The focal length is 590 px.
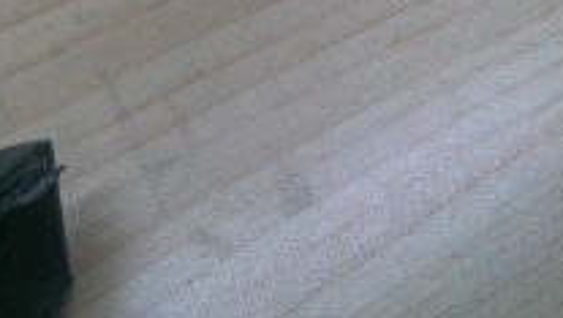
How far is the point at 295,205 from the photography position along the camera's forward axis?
0.338 ft

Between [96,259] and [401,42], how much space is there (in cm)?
6.9

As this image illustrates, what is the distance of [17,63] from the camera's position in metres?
0.12

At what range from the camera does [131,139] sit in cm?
10.9

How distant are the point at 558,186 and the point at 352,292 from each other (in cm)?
4.1

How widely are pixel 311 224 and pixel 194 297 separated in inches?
0.90

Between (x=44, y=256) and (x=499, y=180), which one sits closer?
(x=44, y=256)

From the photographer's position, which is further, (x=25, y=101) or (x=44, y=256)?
(x=25, y=101)

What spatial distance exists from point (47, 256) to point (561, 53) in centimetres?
9.9

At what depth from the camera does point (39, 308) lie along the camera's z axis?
3.17 inches

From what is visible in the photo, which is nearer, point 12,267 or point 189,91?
point 12,267

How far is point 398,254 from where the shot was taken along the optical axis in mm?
100

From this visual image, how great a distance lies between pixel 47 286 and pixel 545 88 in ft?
0.30

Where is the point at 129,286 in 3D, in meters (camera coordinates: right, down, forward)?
(-0.025, 0.021, 0.098)

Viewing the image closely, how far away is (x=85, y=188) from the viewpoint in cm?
10.5

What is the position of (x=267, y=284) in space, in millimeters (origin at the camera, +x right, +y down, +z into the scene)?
(-2, 20, 98)

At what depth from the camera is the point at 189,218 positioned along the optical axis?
103 millimetres

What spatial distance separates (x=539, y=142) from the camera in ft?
0.35

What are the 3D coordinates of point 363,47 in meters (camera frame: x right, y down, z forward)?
(0.016, -0.022, 0.115)

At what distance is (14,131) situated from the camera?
0.360ft

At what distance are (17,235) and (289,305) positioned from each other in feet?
0.14
